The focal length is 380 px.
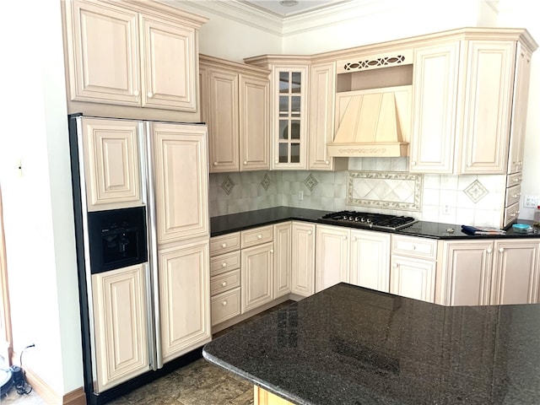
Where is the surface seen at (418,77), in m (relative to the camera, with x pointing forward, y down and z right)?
(3.22, -1.06, 1.25)

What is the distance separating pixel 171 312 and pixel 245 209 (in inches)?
66.4

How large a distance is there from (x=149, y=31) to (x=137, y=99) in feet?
1.44

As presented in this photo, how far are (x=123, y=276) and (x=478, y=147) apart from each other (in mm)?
2815

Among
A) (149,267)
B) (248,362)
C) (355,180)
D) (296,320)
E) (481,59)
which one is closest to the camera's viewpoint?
(248,362)

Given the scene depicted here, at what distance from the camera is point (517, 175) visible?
132 inches

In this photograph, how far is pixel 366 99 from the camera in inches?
140

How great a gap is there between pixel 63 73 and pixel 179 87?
0.74 meters

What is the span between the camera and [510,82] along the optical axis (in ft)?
9.75

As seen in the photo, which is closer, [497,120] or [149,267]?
[149,267]

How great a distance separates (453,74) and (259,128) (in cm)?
175

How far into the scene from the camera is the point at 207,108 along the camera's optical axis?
10.7ft

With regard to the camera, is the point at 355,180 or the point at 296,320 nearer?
the point at 296,320

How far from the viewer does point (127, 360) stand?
241cm

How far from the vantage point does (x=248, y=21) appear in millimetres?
3959

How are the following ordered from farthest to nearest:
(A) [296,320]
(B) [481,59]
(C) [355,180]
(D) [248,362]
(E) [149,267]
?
(C) [355,180] → (B) [481,59] → (E) [149,267] → (A) [296,320] → (D) [248,362]

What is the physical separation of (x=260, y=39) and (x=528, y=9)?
8.16ft

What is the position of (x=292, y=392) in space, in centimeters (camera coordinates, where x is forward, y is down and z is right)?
(102, 51, 6)

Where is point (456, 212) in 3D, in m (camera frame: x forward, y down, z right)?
(3.44, 0.09, 1.68)

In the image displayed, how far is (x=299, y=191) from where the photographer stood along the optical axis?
4.45 metres

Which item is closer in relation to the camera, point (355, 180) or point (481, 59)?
point (481, 59)

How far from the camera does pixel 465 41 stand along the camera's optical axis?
9.70ft

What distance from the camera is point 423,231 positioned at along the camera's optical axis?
3.17m
